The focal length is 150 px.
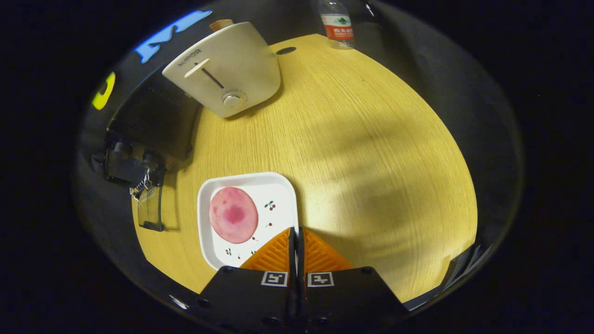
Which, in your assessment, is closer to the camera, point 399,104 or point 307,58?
point 399,104

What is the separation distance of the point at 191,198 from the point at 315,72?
338mm

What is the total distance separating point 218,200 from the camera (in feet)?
0.578

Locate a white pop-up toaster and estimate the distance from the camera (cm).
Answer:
[227, 70], 12.4 cm

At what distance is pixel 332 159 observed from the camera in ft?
0.502

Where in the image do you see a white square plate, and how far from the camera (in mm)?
[278,194], 160 mm

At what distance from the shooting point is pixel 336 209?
13.5 centimetres

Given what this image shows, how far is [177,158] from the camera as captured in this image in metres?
0.215

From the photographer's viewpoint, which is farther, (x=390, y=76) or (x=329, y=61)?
(x=329, y=61)

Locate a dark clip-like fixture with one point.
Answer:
[149,204]

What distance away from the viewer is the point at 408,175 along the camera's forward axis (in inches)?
4.67

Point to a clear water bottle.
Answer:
[338, 25]

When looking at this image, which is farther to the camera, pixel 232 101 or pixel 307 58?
pixel 307 58

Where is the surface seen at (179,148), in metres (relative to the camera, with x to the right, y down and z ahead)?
(-0.235, -0.047, 0.214)

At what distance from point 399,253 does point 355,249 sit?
0.050 meters

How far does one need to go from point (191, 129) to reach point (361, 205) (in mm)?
357

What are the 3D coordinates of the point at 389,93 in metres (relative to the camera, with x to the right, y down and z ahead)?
(0.124, -0.123, 0.157)

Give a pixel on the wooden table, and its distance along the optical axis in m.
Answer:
(362, 153), 0.144 m

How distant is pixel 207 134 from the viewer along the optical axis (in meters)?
0.243

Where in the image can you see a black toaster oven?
[155, 118]

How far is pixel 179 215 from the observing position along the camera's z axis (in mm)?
212

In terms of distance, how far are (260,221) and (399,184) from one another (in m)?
0.154

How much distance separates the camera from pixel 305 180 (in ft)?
0.509
